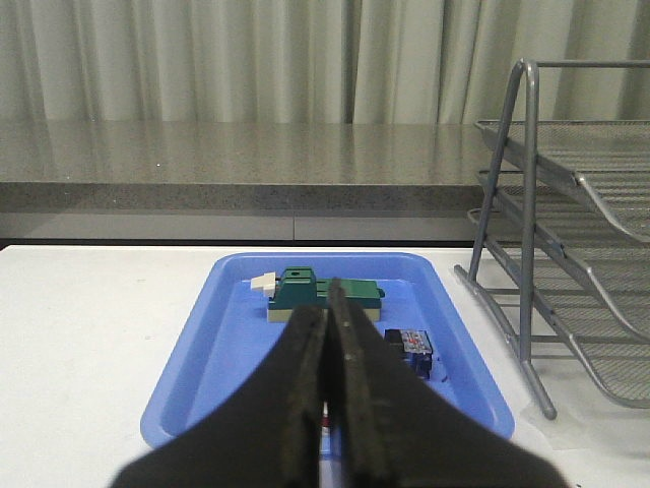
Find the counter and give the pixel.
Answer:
(235, 157)

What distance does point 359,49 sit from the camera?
1176 mm

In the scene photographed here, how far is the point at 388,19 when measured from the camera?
1.17m

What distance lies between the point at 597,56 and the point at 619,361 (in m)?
1.14

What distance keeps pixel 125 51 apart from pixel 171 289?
0.84 metres

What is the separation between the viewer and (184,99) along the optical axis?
48.84 inches

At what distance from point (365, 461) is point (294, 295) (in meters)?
0.45

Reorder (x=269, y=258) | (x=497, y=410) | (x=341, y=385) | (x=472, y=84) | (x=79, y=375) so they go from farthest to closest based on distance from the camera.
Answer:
(x=472, y=84)
(x=269, y=258)
(x=79, y=375)
(x=497, y=410)
(x=341, y=385)

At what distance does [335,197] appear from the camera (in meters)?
0.70

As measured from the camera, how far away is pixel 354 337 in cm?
9.8

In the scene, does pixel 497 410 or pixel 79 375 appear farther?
pixel 79 375

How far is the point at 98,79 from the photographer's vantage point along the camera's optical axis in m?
1.20

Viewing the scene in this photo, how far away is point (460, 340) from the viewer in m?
0.45

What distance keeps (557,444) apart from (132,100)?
1195 mm

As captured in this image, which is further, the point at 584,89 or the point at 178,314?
the point at 584,89

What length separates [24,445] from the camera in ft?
1.21

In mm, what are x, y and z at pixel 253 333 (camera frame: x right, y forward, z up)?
(-73, 503, -113)

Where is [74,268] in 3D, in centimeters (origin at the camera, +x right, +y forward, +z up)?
(-32.8, 65.5, -6.2)
